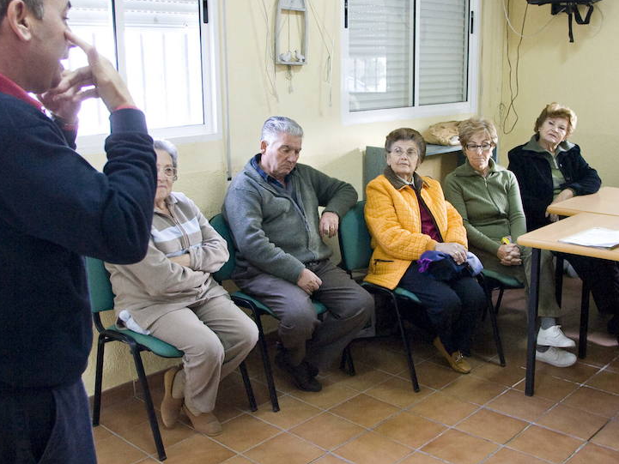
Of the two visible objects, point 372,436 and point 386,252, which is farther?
point 386,252

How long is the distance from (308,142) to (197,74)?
749 millimetres

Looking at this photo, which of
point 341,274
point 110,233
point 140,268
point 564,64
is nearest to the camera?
point 110,233

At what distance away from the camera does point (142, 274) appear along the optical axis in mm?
2849

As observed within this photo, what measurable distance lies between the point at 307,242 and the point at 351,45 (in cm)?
138

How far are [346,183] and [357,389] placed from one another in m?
1.03

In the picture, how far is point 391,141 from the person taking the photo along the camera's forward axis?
3.66m

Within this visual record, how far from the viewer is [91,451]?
1.41 metres

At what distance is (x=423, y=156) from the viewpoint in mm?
3834

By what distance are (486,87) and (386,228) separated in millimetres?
2215

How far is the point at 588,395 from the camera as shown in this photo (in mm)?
3221

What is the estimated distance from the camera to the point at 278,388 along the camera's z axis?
3.39m

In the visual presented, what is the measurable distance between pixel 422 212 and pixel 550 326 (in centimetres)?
86

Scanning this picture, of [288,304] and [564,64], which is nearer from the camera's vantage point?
[288,304]

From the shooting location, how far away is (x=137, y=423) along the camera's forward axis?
311cm

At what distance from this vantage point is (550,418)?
119 inches

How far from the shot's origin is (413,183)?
12.1 ft

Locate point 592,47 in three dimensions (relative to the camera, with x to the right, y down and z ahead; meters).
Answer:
(1.96, -1.28, 4.94)

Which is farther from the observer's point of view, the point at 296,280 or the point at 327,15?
the point at 327,15

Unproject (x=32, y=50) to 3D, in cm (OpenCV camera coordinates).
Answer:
(-46, -31, 125)

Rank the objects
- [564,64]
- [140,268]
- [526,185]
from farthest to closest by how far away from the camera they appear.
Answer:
[564,64] → [526,185] → [140,268]

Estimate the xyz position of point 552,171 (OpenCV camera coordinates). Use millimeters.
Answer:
(1416, -351, 4188)

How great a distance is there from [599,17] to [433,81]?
1.23 meters
